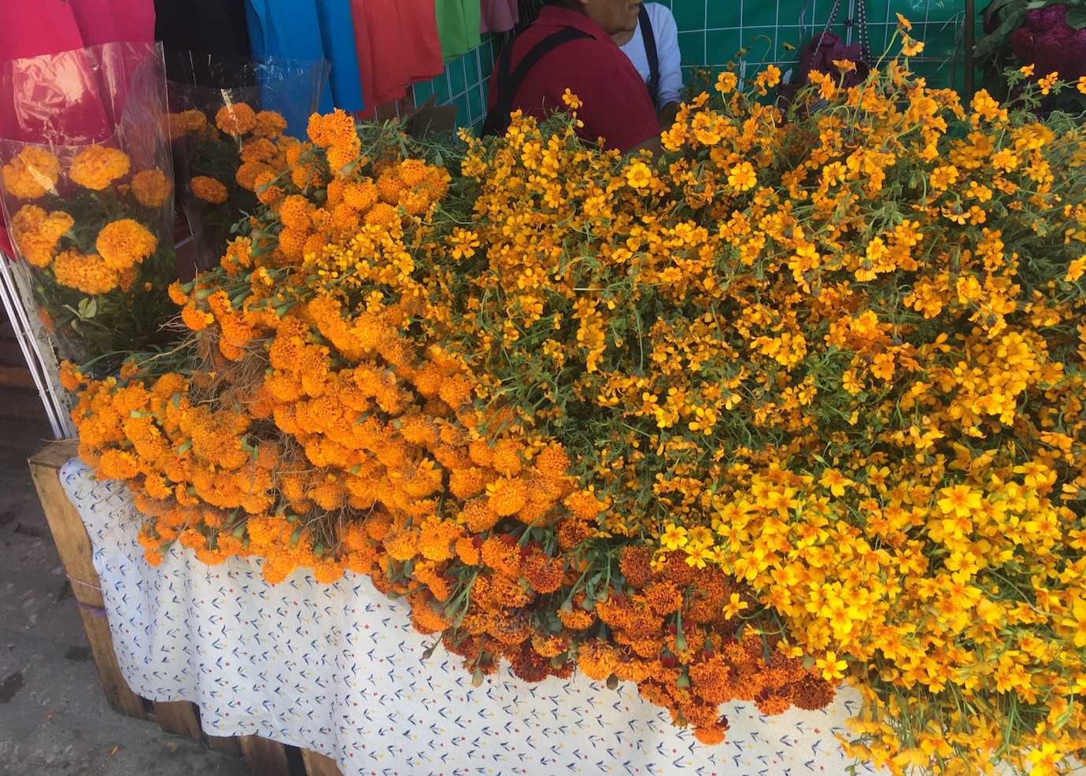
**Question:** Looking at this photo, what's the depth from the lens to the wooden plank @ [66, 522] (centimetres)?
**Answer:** 146.0 cm.

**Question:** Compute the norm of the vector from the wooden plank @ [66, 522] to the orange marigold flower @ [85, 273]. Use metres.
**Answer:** 0.409 m.

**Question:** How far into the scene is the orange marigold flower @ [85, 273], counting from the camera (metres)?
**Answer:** 1.251 m.

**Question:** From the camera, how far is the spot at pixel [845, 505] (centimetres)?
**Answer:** 100.7 cm.

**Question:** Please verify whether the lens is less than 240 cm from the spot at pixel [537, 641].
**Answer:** Yes.

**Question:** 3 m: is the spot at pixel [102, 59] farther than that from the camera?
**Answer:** No.

